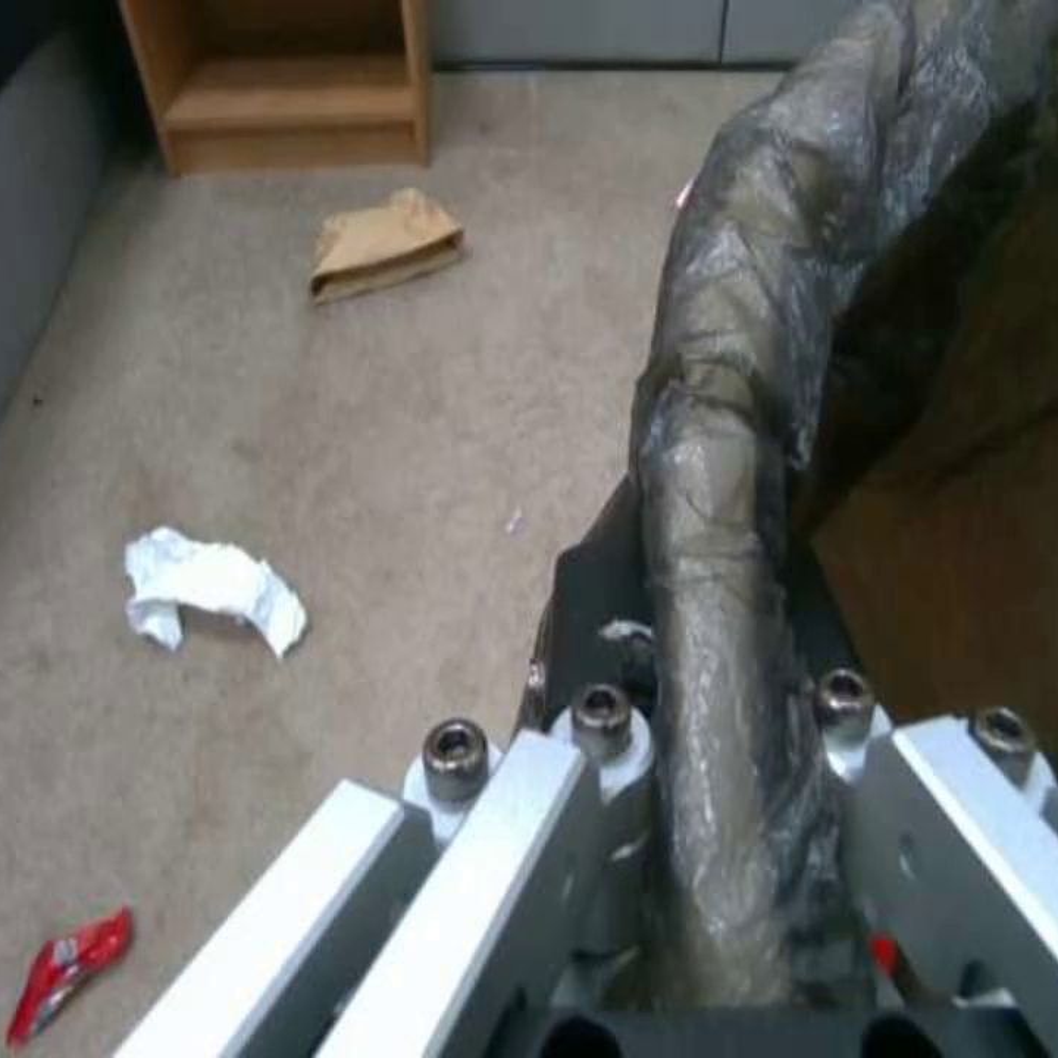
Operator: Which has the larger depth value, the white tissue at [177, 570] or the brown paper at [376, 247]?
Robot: That would be the brown paper.
